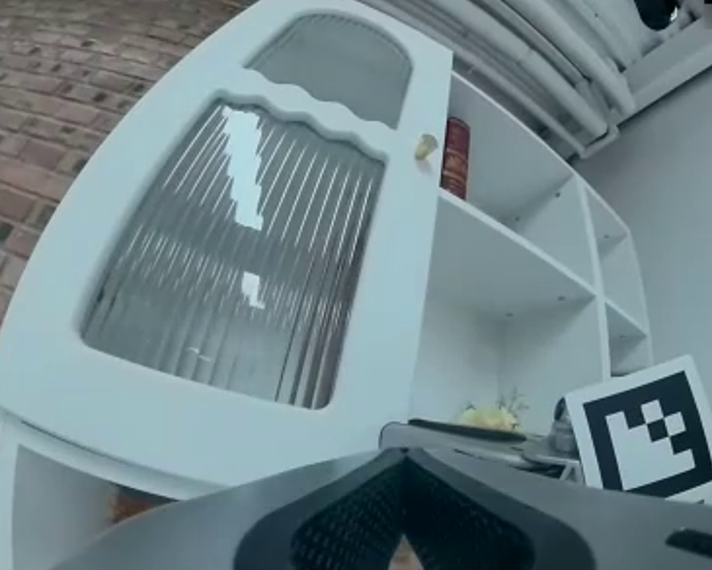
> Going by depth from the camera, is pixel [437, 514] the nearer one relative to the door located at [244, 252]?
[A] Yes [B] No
A
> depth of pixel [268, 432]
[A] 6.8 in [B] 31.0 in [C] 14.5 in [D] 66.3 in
A
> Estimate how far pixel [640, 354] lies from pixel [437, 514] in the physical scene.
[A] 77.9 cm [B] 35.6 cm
A
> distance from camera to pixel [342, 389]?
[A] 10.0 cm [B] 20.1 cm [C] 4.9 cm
B
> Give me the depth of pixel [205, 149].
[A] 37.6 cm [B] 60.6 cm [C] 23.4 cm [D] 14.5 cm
C
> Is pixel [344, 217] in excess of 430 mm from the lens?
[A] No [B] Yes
A
